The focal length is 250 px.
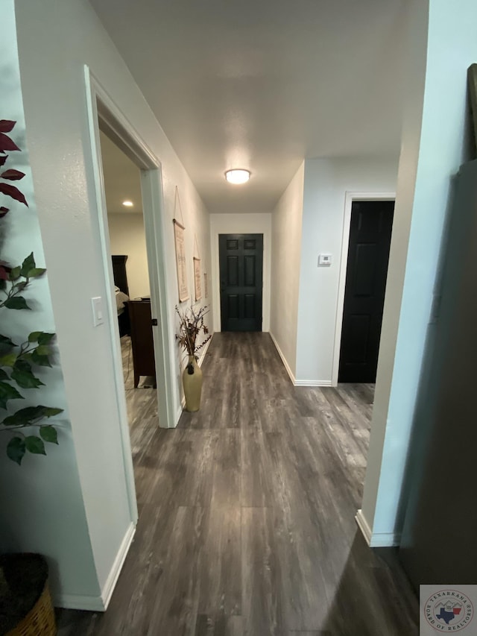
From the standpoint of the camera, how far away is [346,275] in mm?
2631

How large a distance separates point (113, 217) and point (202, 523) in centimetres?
504

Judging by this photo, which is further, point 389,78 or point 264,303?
point 264,303

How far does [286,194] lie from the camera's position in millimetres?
3275

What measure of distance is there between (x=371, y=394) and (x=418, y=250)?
2.13 m

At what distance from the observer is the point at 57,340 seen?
30.0 inches

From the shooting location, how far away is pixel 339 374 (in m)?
2.88

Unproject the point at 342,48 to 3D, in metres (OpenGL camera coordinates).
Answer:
(0.49, 1.28, -1.18)

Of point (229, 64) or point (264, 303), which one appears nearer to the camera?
point (229, 64)

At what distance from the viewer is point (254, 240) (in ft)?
15.8

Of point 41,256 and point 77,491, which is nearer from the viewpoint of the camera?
point 41,256

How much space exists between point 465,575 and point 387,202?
272 cm

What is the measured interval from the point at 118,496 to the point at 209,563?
1.70 feet

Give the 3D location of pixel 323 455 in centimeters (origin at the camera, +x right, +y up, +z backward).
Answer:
(62, -100, -181)

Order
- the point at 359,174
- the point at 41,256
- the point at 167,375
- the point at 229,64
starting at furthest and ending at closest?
1. the point at 359,174
2. the point at 167,375
3. the point at 229,64
4. the point at 41,256

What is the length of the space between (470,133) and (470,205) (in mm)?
308

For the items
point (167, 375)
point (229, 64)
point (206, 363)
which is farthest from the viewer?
point (206, 363)

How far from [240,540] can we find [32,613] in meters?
0.82

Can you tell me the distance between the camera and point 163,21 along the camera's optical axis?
1044 millimetres

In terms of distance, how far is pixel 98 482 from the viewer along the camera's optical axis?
3.22 ft

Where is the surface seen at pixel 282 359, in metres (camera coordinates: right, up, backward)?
(0.63, -0.61, -3.61)

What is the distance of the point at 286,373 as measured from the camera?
316cm

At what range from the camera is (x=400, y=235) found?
102 cm
